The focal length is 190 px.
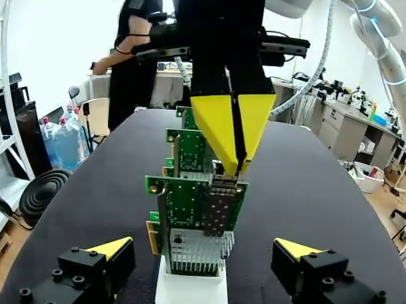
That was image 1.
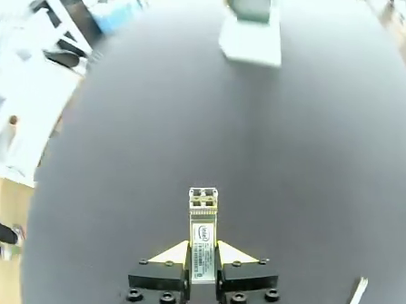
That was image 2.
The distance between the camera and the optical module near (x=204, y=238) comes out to 4 inches.
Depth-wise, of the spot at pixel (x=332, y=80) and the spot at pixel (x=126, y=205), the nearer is the spot at pixel (x=126, y=205).
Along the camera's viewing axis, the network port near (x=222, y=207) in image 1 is 4 inches out.
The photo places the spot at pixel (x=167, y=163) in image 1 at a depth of 8 inches.
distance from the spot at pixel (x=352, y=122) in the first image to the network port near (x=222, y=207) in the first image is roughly 82 inches
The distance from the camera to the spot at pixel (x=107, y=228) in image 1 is 9 inches.
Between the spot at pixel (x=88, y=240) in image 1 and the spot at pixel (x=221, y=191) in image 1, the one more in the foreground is the spot at pixel (x=221, y=191) in image 1.
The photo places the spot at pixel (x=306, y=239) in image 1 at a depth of 10 inches.
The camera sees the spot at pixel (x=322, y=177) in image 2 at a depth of 7 inches.
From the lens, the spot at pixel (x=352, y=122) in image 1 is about 59 inches away.
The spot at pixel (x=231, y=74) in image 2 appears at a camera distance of 9 inches.
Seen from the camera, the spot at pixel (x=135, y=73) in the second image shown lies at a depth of 10 inches.
